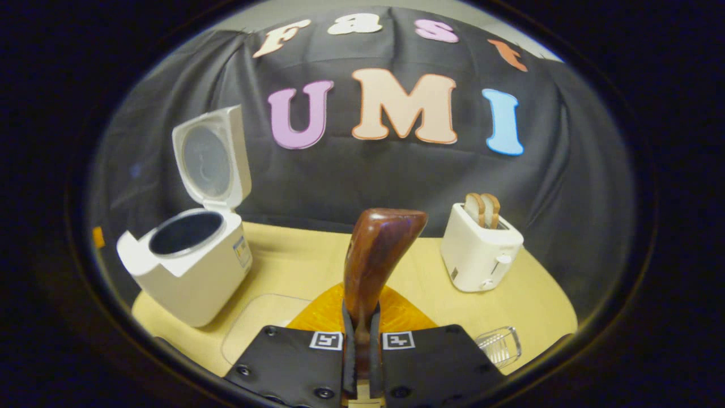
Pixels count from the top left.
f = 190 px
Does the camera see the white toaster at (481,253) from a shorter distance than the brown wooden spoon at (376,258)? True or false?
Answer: false
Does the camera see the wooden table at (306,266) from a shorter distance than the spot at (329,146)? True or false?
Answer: true
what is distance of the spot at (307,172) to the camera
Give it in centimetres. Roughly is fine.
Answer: 63cm
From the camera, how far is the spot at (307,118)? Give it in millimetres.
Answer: 545mm
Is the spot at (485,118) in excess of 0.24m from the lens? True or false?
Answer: true
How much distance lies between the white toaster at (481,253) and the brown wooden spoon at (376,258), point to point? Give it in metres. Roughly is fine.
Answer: 0.31m
